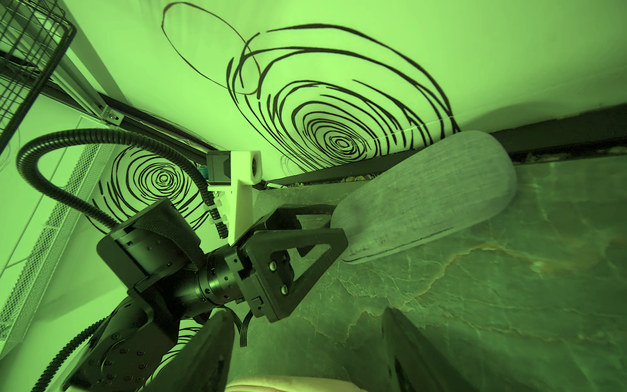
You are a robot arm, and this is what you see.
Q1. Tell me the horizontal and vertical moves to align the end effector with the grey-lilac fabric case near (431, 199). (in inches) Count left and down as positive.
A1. (-3.5, -0.7)

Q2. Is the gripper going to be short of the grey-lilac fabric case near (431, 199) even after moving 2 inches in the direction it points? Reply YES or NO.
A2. YES

